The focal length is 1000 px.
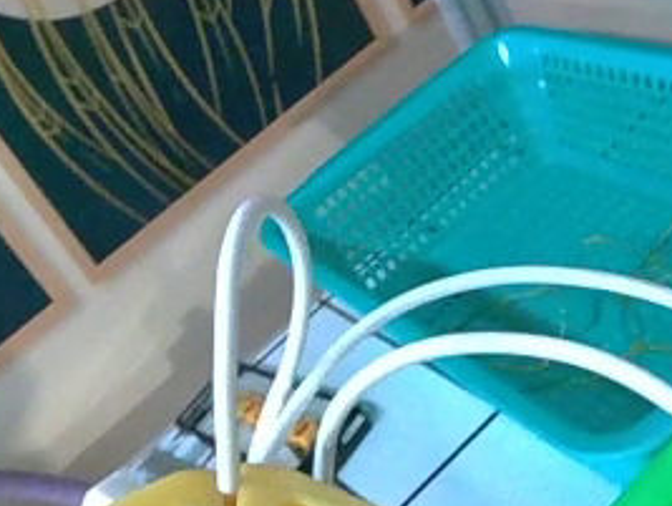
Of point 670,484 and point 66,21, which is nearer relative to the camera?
point 670,484

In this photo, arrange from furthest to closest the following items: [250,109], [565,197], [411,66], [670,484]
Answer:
[411,66], [250,109], [565,197], [670,484]

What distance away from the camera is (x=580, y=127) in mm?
754

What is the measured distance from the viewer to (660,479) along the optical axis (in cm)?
43.9

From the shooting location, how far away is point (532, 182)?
30.70 inches

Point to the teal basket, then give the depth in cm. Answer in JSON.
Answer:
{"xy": [610, 152], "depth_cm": 74.3}

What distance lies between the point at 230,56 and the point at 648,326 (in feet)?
1.213

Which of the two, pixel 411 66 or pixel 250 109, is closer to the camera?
pixel 250 109

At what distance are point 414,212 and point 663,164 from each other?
177 mm

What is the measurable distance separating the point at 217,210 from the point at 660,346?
36.2cm

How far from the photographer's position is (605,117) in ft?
2.385

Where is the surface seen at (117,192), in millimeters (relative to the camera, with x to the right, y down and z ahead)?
(-171, -47, 764)

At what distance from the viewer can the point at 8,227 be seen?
723 mm

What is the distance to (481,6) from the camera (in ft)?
2.879

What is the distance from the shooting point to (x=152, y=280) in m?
0.802

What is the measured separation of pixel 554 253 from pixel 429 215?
0.103 meters

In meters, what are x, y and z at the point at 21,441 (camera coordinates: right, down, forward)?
(-0.249, 0.149, 0.776)

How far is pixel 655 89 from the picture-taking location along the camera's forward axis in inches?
26.31

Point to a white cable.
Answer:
(610, 283)
